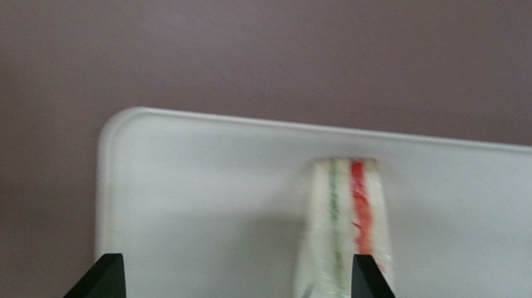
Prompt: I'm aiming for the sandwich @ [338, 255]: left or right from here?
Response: Right

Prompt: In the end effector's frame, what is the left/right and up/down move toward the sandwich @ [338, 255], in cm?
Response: Right: 6.0 cm, then down: 4.8 cm

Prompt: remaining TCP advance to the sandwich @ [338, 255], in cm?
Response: Approx. 9.9 cm

